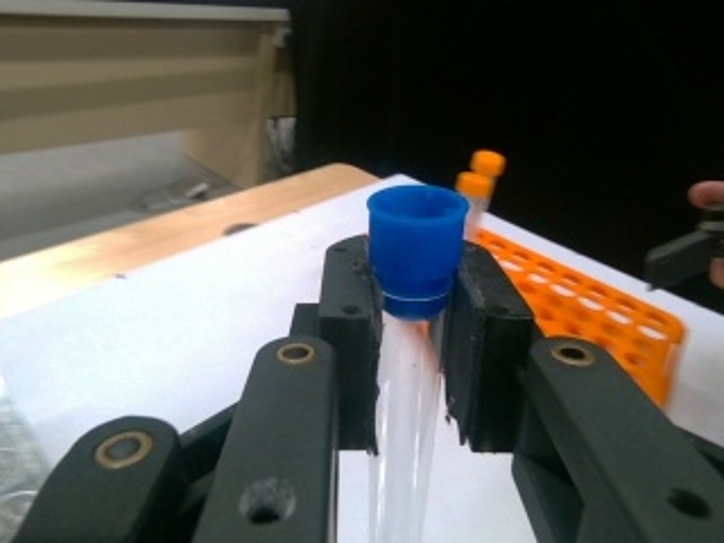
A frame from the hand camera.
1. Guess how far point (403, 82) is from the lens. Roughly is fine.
~137 centimetres
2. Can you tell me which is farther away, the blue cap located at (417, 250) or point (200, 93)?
point (200, 93)
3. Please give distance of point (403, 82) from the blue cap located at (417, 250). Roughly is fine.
~138 centimetres
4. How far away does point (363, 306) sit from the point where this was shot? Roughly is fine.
~8 centimetres
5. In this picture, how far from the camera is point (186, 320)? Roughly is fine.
~36 centimetres
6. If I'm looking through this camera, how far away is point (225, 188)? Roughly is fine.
~202 centimetres
